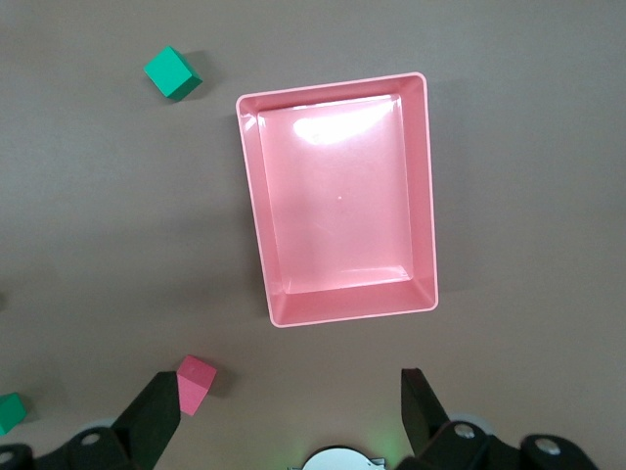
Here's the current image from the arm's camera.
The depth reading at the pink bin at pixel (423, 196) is 0.533 metres.
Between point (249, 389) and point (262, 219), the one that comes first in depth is point (262, 219).
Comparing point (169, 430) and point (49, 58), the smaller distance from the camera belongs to point (169, 430).
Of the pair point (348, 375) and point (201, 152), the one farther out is point (348, 375).
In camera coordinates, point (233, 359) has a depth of 0.673 metres.
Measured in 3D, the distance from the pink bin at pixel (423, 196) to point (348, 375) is 0.351 metres.
